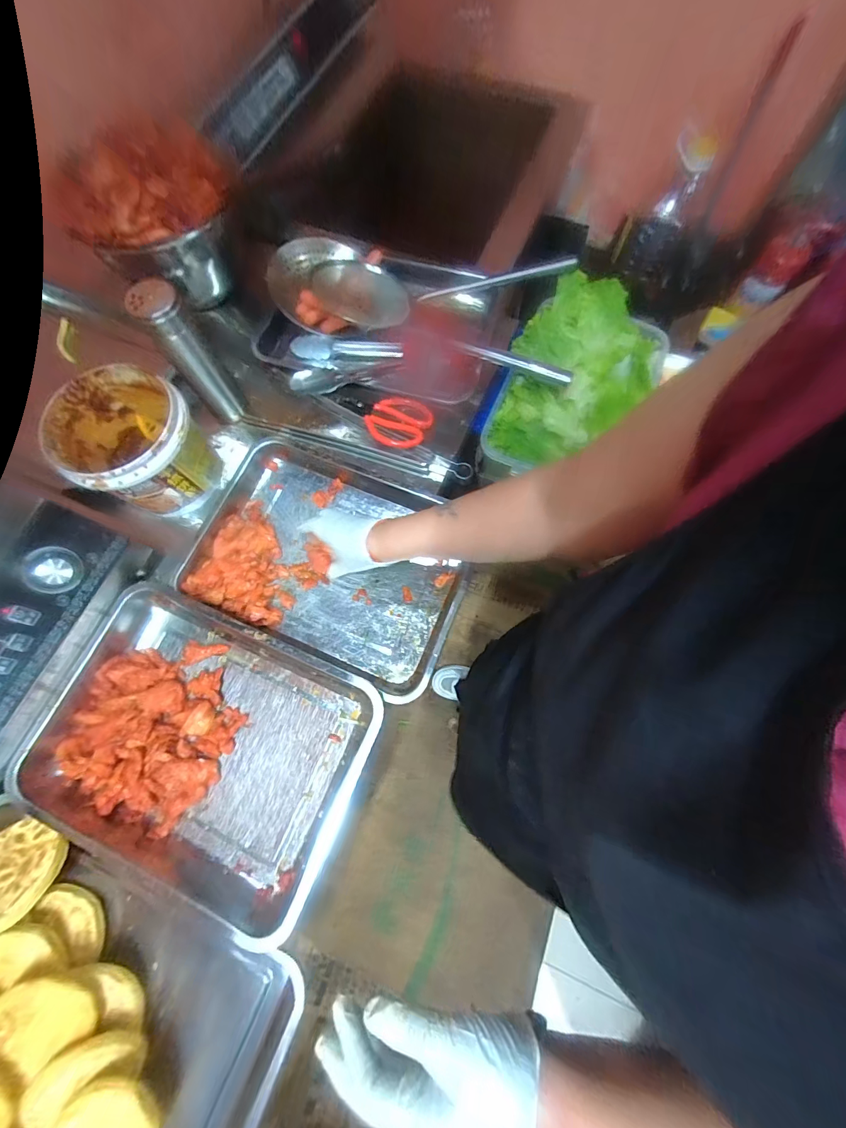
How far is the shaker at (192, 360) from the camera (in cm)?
55.9
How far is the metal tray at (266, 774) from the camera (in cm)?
48.7
